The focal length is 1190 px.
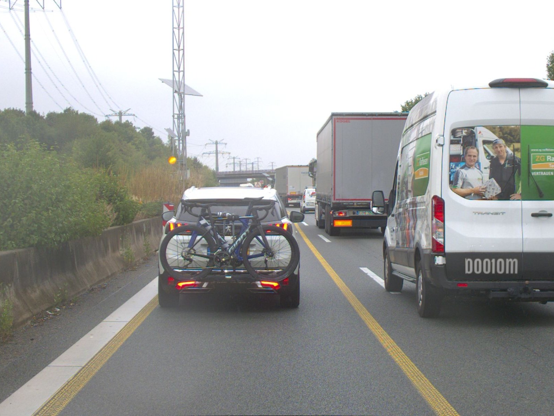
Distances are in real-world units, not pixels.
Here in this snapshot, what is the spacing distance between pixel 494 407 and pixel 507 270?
4477mm

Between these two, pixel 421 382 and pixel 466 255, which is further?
pixel 466 255

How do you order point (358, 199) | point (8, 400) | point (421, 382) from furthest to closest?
point (358, 199) → point (421, 382) → point (8, 400)

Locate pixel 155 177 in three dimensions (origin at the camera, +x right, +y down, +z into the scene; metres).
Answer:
(-3.74, -0.94, 36.58)

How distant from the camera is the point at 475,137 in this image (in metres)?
12.9

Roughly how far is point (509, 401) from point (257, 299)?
6.58 metres

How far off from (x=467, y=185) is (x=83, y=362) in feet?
15.4

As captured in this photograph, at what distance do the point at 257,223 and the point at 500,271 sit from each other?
118 inches

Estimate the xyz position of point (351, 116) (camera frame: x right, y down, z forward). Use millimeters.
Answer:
(2334, -2837, 37164)

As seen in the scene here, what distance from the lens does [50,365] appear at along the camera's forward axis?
10290 mm

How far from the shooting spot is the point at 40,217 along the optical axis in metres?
14.3

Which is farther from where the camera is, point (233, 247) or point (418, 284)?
point (418, 284)

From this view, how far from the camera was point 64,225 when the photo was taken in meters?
15.3

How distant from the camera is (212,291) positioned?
13.9m

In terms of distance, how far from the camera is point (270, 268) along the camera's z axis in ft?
47.3

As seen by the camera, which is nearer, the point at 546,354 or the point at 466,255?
the point at 546,354

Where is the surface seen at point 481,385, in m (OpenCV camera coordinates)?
(1.61, 1.39, 9.37)

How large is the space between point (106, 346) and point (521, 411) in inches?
184

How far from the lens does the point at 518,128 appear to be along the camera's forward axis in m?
12.8

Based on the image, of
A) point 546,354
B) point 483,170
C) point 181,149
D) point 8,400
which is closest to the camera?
point 8,400

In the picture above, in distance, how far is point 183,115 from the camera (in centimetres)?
5607

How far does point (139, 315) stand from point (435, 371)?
17.0 ft

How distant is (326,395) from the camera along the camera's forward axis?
895 centimetres
